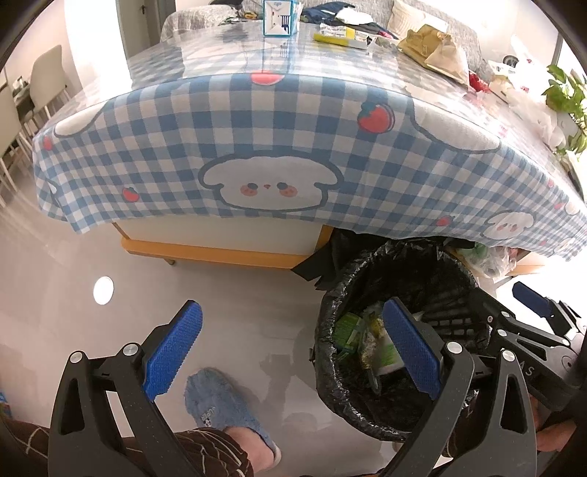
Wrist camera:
**Question:** Depth to point 119,159, please.
**Answer:** 15.8 cm

**Question:** between the tabletop at 257,58 and the blue slipper at 224,411 which is further from camera
**Answer:** The blue slipper

**Question:** Which lies at a shorter distance from the camera: the checked cloth at 257,138 or point 438,78?
**Answer:** The checked cloth at 257,138

**Question:** Point 461,190 — depth?
**Answer:** 17.3 cm

**Question:** What is the distance between the camera and point 366,210?
**Answer:** 21.5 cm

